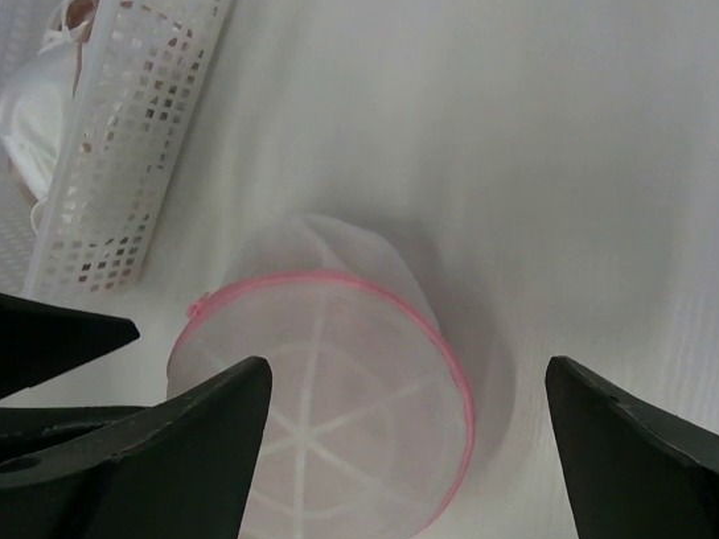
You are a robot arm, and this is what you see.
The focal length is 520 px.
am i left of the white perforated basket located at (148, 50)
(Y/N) N
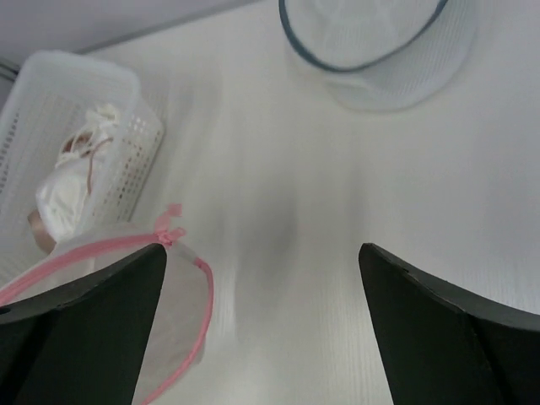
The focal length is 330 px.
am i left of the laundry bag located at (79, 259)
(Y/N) N
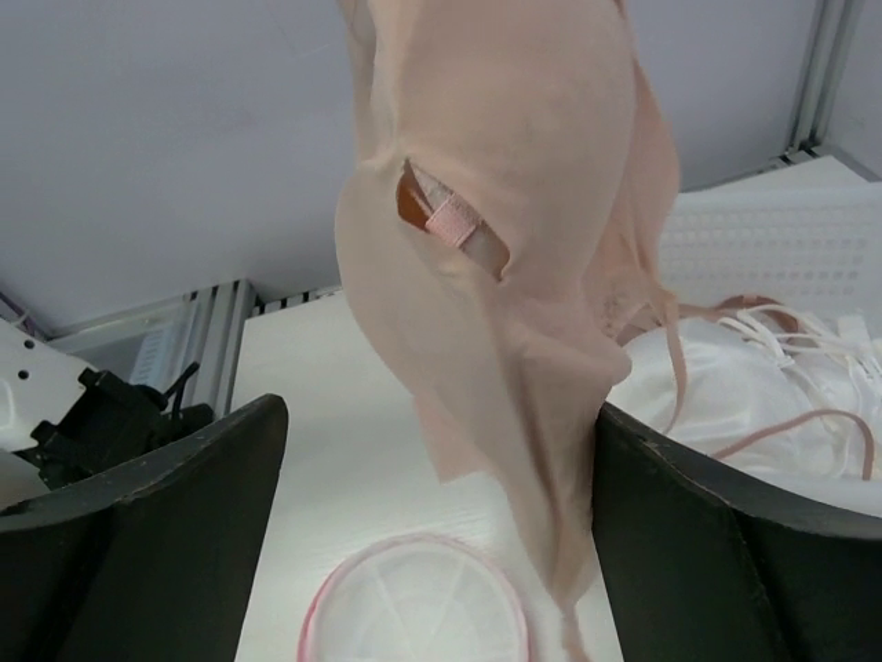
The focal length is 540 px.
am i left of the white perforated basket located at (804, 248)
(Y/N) Y
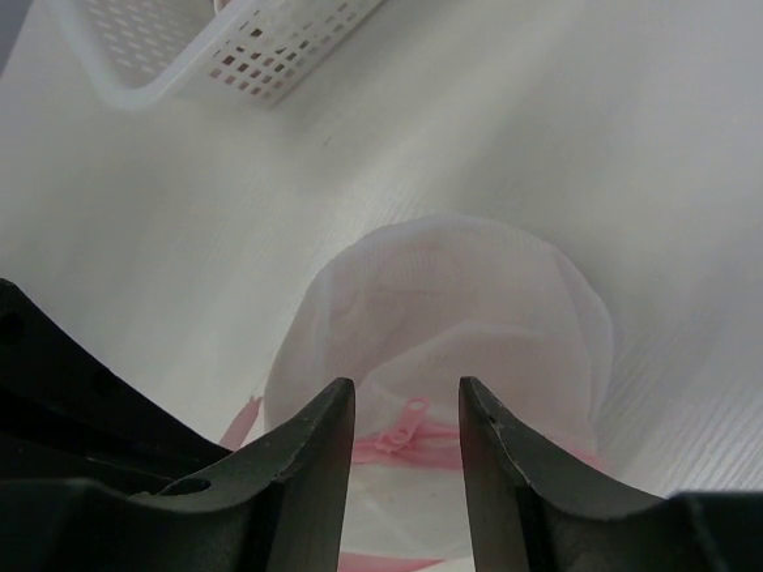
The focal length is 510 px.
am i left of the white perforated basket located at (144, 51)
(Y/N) N
